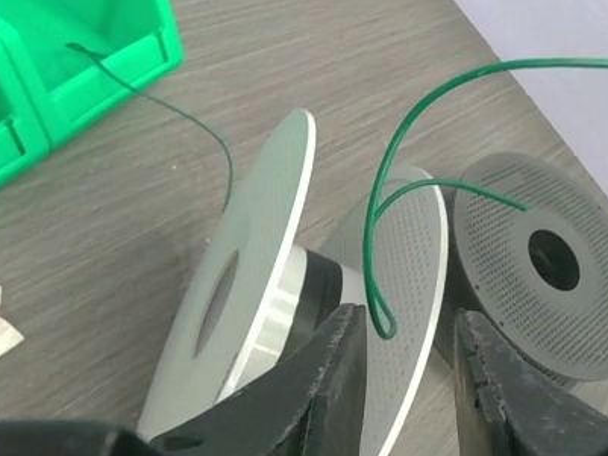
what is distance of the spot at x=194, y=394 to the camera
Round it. 26 centimeters
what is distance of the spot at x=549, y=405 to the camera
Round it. 8 centimeters
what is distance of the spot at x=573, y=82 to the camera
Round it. 69 centimeters
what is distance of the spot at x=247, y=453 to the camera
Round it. 7 centimeters
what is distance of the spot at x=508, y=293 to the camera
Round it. 45 centimeters
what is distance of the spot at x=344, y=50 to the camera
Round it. 61 centimeters
